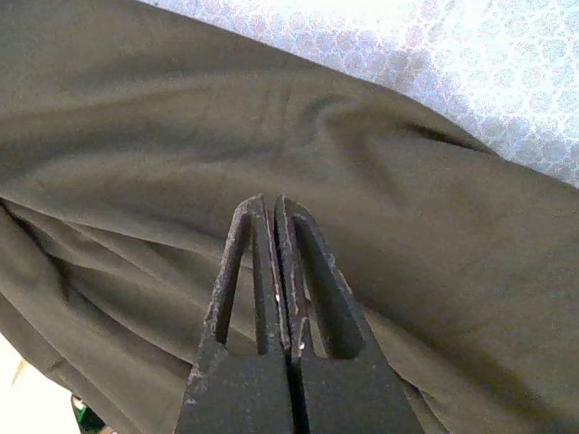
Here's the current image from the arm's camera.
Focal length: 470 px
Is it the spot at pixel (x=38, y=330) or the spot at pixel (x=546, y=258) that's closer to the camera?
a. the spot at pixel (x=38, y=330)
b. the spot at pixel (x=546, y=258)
b.
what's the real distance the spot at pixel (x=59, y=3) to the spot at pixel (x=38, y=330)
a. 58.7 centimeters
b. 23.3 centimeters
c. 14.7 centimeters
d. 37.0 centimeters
c.
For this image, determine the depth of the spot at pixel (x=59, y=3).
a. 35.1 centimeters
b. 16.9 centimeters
b.
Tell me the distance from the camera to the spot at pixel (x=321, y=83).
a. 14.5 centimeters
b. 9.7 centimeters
a.
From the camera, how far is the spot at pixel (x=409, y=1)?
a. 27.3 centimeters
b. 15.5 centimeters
b.
